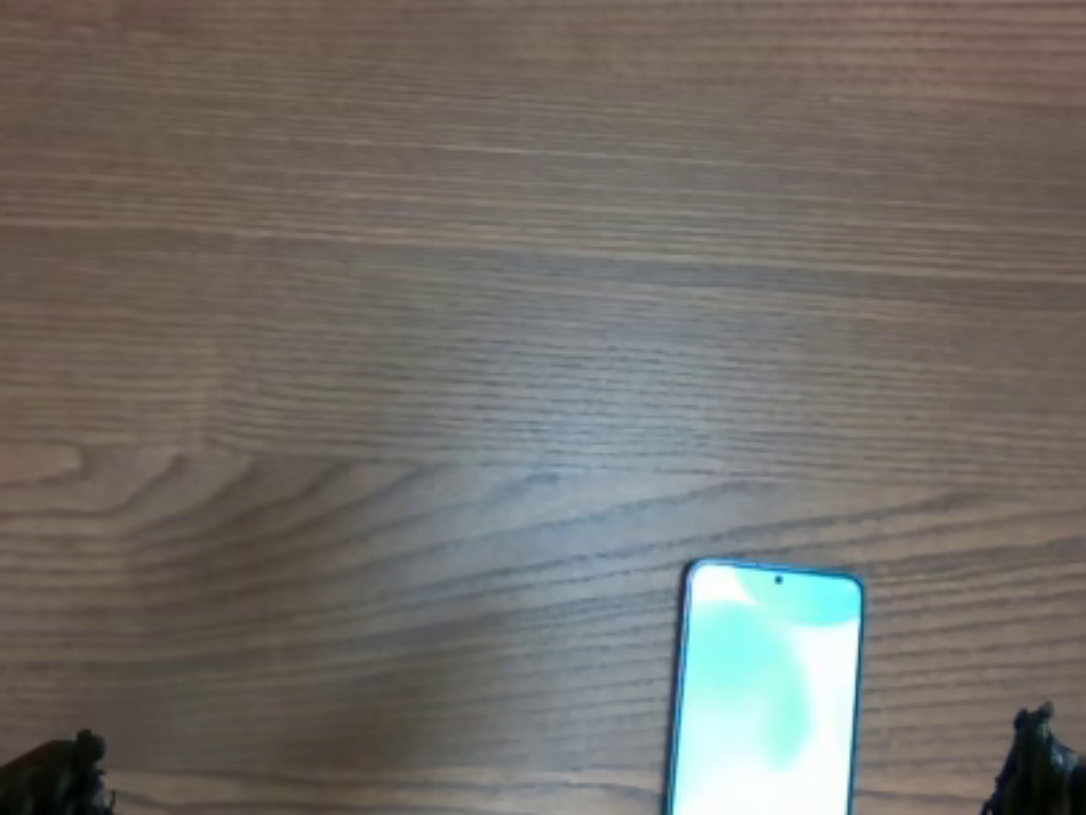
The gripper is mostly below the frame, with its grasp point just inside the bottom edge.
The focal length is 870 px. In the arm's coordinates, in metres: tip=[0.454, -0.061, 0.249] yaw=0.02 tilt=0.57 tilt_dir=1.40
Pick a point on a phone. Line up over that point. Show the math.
Phone: at (773, 617)
Going straight down, the gripper lands at: (440, 635)
Error right in the image ≈ 0.133 m
Error up in the image ≈ 0.008 m
Image right, in the arm's axes = (cos(yaw), sin(yaw)) = (cos(0.02), sin(0.02)) = (1.000, 0.020)
Image up, in the arm's axes = (-sin(yaw), cos(yaw)) = (-0.020, 1.000)
Move = error right * image right + error up * image up = 0.133 * (1.000, 0.020) + 0.008 * (-0.020, 1.000) = (0.133, 0.011) m
Goal = tip + move = (0.454, -0.061) + (0.133, 0.011) = (0.587, -0.050) m
Length of the move = sqrt(0.133^2 + 0.011^2) = 0.133 m
Lined up before the move (within 0.02 m)? 0.133 >= 0.02, so no
